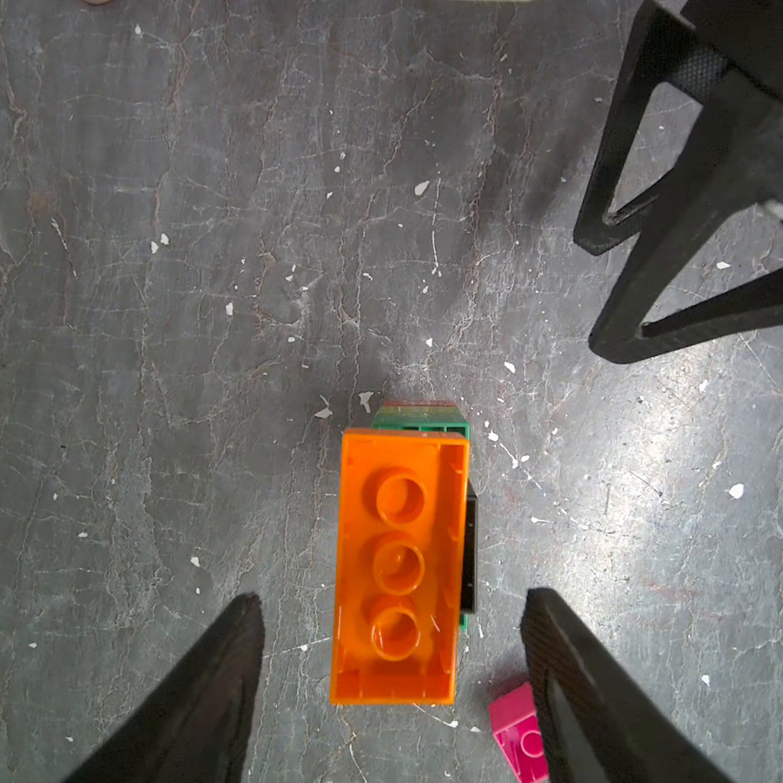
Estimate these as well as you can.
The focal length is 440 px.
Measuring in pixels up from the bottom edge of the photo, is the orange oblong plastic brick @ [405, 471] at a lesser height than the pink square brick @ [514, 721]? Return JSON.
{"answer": "no"}
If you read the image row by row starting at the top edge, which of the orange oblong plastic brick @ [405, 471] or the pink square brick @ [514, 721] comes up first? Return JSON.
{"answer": "the orange oblong plastic brick"}
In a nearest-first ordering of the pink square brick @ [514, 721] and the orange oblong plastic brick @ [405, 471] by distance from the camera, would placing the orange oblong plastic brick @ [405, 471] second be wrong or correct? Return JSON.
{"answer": "wrong"}
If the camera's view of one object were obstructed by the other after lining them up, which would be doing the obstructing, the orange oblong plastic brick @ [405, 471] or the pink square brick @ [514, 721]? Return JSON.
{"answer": "the orange oblong plastic brick"}
